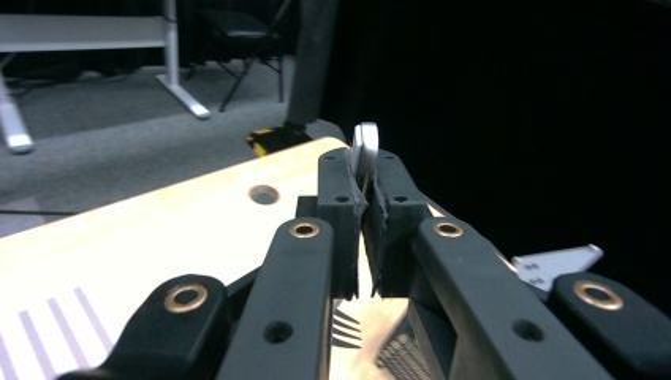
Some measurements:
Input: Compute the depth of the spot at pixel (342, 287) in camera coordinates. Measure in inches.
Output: 3.5 in
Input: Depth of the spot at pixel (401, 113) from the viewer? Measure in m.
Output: 1.375 m
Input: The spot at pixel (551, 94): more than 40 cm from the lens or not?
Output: Yes
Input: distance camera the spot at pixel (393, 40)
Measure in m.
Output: 1.314 m
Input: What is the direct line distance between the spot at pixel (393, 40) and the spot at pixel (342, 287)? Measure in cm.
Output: 138.1 cm
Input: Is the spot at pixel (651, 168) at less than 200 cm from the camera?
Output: Yes
